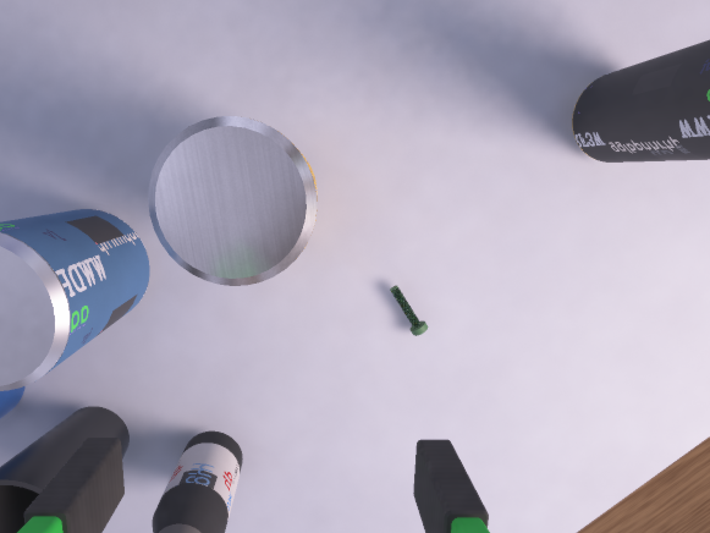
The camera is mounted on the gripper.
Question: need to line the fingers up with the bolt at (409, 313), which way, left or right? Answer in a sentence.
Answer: From the hand's current position, the bolt at (409, 313) is to the right.

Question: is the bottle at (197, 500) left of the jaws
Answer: yes

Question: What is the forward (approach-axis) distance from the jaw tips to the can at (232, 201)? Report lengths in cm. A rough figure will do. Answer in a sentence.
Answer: The gripper's remaining advance to be level with the can at (232, 201) is 7 centimeters.

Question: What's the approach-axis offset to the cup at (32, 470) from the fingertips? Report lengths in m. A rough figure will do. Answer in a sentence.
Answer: Ignoring sideways offset, the cup at (32, 470) is ahead of the fingertips along the gripper's axis by 0.11 meters.

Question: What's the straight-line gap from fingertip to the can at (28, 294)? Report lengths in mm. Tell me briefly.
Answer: The can at (28, 294) lies roughly 139 millimeters from the fingertips.

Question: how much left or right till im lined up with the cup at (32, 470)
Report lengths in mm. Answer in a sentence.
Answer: To line the gripper up with the cup at (32, 470), it needs to move 135 millimeters to the left.

